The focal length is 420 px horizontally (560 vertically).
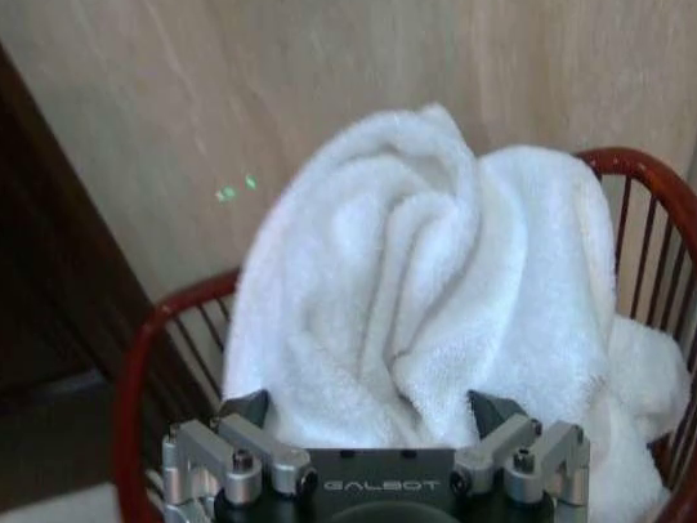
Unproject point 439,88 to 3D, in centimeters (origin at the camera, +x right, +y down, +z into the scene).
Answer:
(6.9, -9.9, 31.7)

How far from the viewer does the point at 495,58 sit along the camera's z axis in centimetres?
31.0

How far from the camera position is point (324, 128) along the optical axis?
324mm

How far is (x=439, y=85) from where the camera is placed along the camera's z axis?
31.7cm

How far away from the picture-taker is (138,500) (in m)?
0.271

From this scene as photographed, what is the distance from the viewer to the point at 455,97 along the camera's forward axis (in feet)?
1.053

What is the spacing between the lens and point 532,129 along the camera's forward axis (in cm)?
33.6

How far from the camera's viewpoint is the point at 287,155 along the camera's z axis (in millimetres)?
335

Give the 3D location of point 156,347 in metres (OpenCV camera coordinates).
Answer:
(-0.164, 0.055, 0.351)

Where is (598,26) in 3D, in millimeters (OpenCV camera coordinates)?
(181, -128, 302)

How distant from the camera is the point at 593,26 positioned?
30.2cm

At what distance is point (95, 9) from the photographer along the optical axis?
0.914ft
